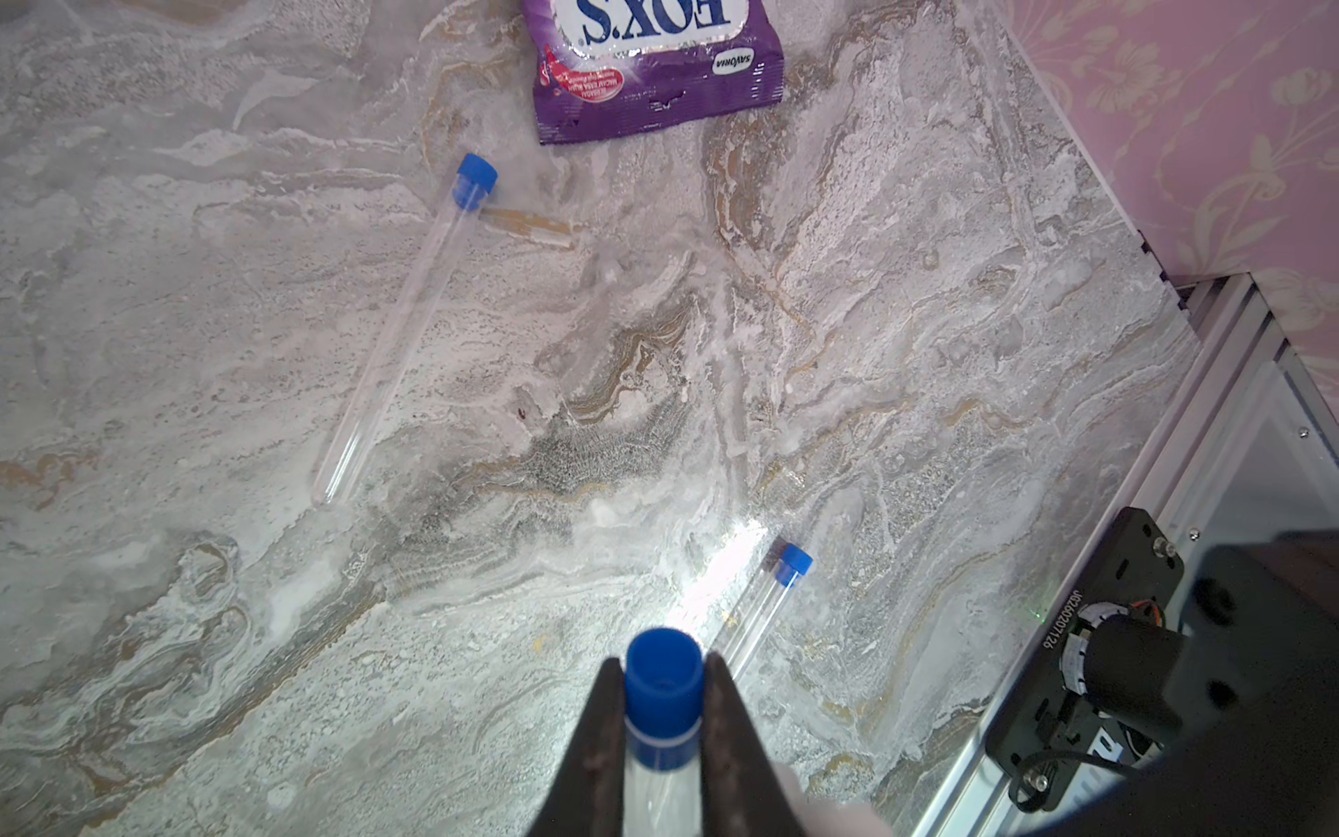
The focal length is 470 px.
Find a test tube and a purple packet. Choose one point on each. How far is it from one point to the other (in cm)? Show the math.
Test tube: pixel (476, 176), depth ≈ 21.1 cm
Purple packet: pixel (644, 65), depth ≈ 22.2 cm
Difference in the image plane ≈ 9.2 cm
Depth difference = 22.2 − 21.1 = 1.1 cm
Total distance = √(difference in the image plane² + depth difference²) = √(9.2² + 1.1²) = 9.3 cm
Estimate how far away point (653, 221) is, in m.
0.25
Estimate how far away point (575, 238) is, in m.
0.24
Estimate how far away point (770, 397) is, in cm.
26.7
